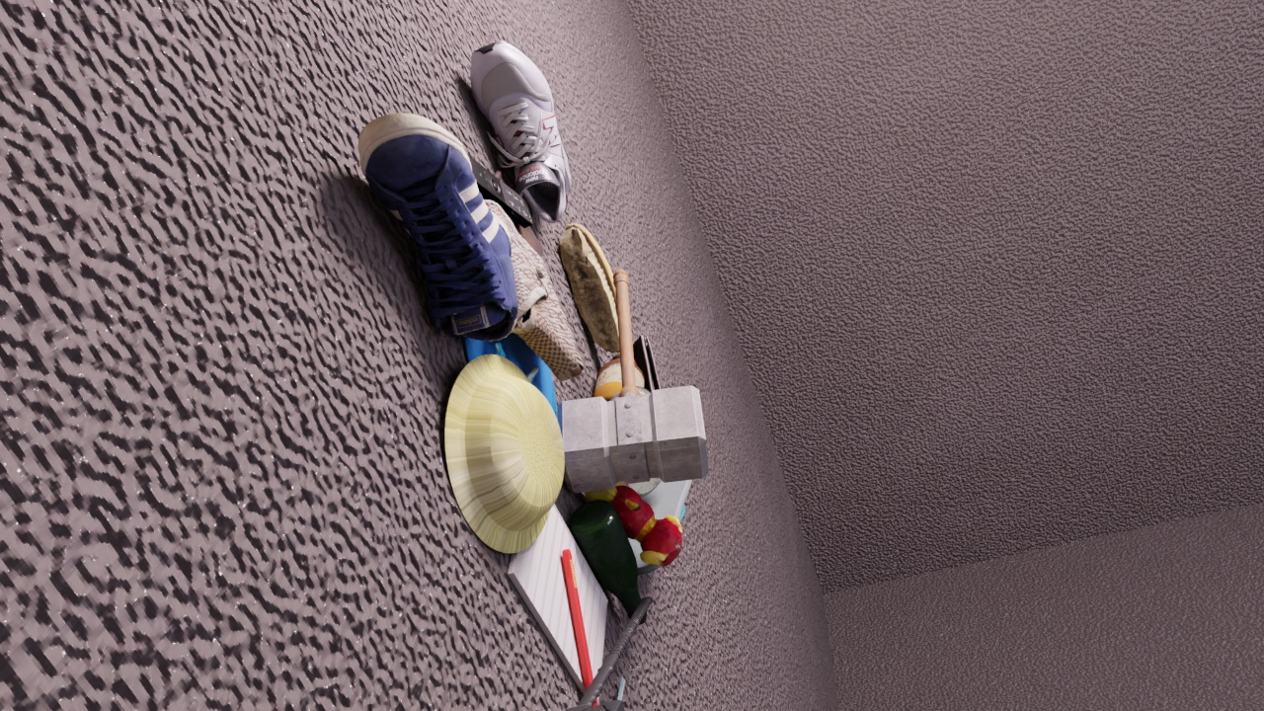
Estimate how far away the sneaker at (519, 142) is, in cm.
111.4
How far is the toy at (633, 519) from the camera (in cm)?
107.0
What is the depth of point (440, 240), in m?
0.73
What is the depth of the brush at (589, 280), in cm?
128.7
